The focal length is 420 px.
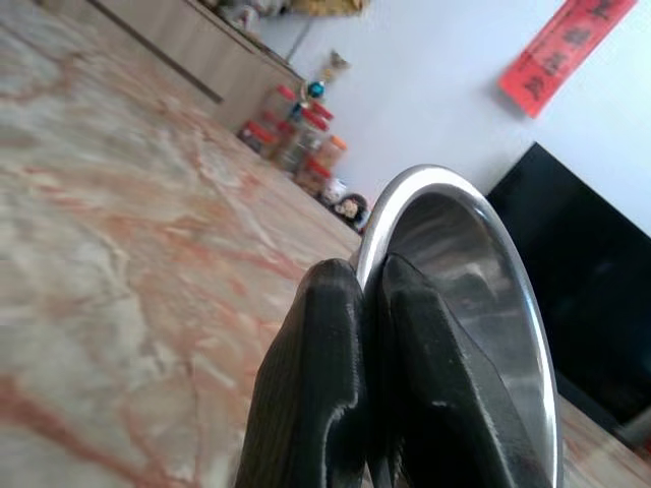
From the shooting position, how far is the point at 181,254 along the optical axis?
38.5 cm

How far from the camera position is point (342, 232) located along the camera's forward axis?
0.814 meters

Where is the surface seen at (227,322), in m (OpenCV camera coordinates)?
(-0.085, 0.066, 0.348)

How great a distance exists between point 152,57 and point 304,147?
0.557 meters

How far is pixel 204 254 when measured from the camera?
1.352 feet

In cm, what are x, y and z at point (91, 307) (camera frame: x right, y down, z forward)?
(-15.3, 4.1, 26.8)

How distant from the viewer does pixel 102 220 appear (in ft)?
1.142

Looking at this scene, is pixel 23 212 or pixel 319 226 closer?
pixel 23 212

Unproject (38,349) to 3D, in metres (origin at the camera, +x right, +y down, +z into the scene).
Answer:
(-0.156, 0.056, 0.222)

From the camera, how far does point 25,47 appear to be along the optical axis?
0.542m

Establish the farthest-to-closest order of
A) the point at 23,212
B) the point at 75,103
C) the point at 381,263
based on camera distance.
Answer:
the point at 75,103, the point at 23,212, the point at 381,263

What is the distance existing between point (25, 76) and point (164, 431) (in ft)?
1.502

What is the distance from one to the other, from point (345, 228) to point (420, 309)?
0.777 metres

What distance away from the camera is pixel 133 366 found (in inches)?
9.95

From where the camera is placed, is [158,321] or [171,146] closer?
[158,321]

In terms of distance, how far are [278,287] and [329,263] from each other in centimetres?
37.6

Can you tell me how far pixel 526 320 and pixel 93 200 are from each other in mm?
352

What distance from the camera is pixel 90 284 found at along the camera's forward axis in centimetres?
28.3

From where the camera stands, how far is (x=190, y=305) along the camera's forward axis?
0.335m

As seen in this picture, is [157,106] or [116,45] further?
[116,45]

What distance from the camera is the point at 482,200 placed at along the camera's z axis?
0.158 metres

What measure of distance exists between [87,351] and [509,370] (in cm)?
22.5

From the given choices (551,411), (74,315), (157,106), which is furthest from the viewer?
(157,106)
